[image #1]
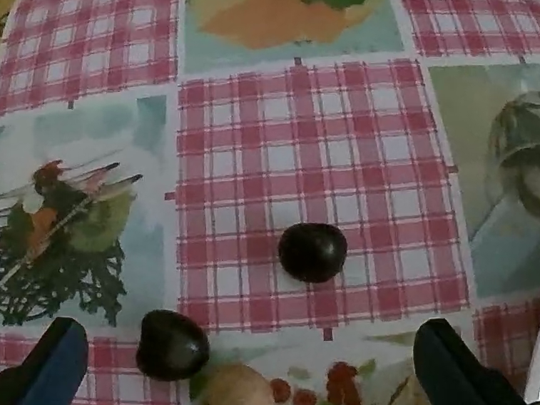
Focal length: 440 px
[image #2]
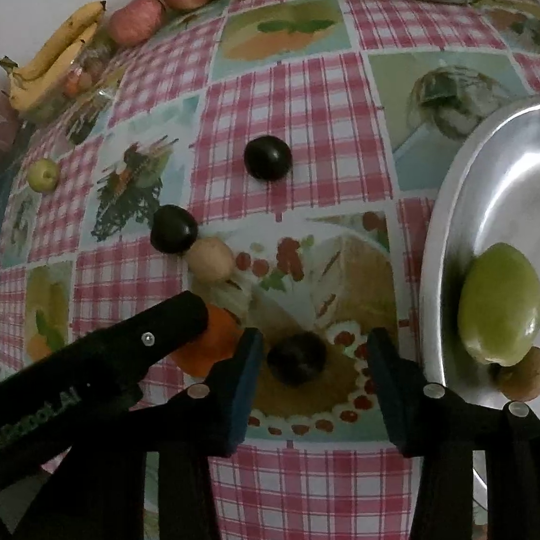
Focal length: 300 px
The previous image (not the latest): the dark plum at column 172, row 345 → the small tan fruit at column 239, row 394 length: 31mm
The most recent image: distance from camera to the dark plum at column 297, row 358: 118mm
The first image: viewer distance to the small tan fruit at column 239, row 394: 146mm
